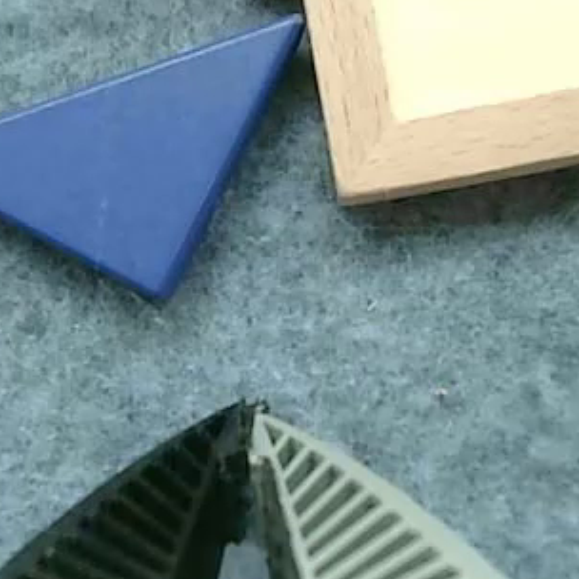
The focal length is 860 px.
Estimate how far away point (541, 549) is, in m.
0.129
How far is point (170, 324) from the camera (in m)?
0.136
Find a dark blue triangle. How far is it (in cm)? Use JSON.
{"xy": [113, 170], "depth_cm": 12.8}
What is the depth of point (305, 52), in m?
0.136
